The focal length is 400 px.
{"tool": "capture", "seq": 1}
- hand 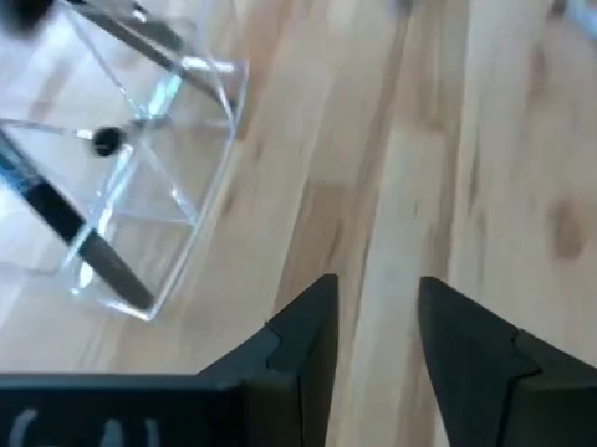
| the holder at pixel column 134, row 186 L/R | Left. |
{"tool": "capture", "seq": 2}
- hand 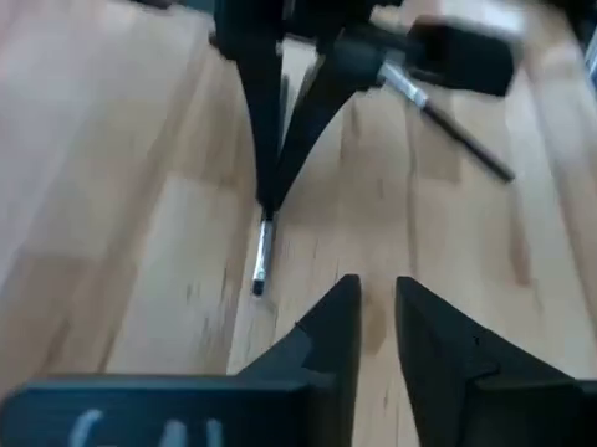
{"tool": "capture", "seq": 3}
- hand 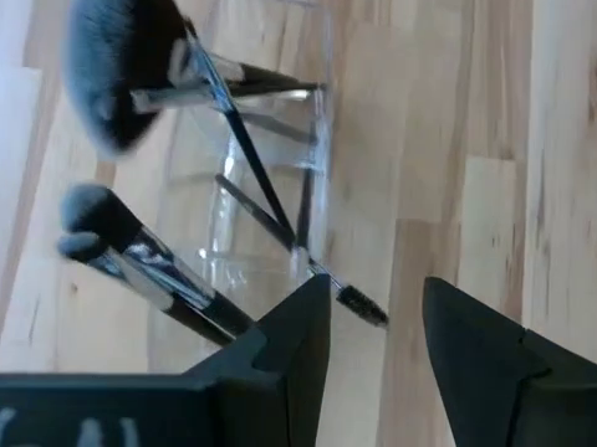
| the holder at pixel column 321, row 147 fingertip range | 6.8 inches. |
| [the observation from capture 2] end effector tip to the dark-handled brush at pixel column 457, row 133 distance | 8.3 inches. |
